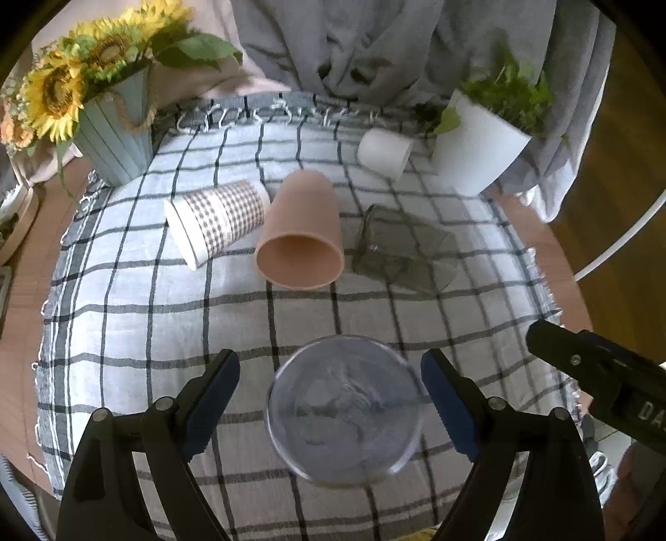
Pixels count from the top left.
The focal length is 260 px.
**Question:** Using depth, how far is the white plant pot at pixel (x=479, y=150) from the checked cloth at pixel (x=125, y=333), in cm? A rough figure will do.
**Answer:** It's about 49 centimeters.

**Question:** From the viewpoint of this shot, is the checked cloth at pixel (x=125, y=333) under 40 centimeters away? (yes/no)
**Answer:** Yes.

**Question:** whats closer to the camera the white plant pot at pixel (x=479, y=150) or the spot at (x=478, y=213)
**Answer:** Pretty sure it's the white plant pot at pixel (x=479, y=150).

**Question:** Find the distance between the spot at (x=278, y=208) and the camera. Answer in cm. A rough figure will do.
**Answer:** About 21 centimeters.

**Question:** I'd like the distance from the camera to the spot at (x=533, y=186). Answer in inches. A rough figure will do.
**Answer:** It's 15 inches away.

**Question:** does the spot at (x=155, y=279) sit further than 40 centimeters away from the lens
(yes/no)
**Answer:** No.

